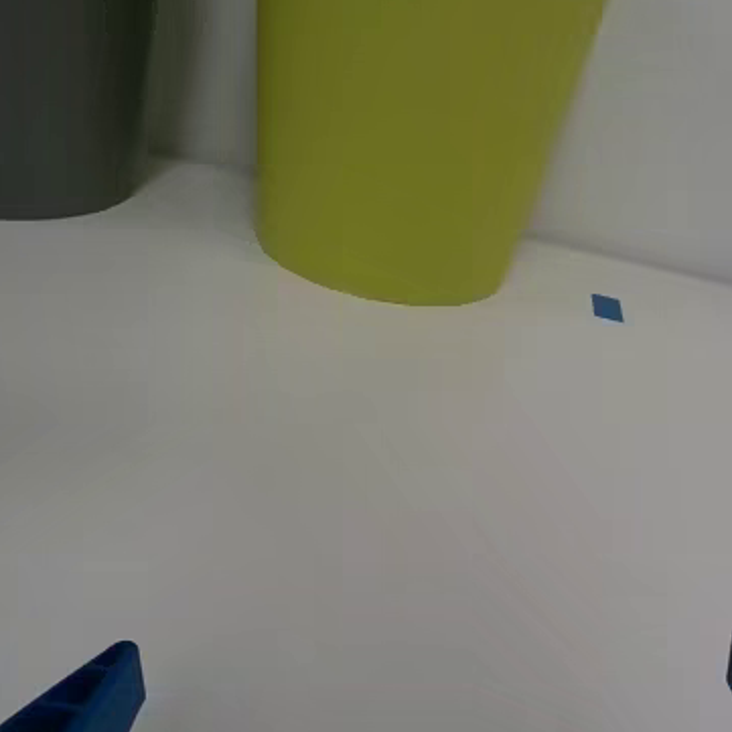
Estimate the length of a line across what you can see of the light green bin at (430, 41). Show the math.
Actual size: about 17.5 cm
Edge pixels: (256, 40), (595, 40)
Apparent size = 595 - 256 = 339 px
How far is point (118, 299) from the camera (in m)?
0.381
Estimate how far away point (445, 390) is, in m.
0.374
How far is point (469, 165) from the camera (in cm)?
40.4
